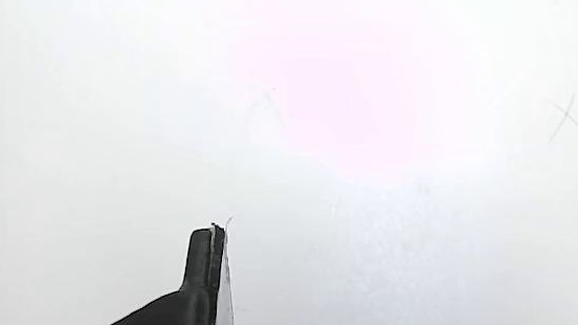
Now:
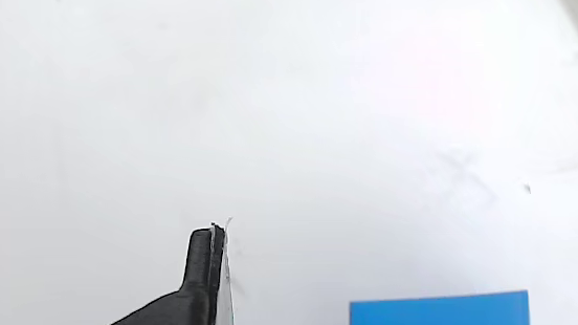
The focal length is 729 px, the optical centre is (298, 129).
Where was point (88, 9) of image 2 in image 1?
out of view
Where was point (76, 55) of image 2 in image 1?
out of view
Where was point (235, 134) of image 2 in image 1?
out of view
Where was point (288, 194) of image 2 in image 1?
out of view
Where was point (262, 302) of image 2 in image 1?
out of view
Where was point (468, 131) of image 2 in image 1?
out of view
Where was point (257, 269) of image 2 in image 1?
out of view
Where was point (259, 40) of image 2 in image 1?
out of view
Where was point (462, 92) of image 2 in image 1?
out of view
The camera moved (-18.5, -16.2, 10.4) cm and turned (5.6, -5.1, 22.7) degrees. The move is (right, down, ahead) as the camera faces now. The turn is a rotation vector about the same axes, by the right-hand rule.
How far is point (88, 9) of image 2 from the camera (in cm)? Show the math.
Match in image 1: out of view, so can't triangulate
Depth ≈ 34.1 cm
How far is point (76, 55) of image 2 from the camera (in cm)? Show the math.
Match in image 1: out of view, so can't triangulate
Depth ≈ 33.3 cm
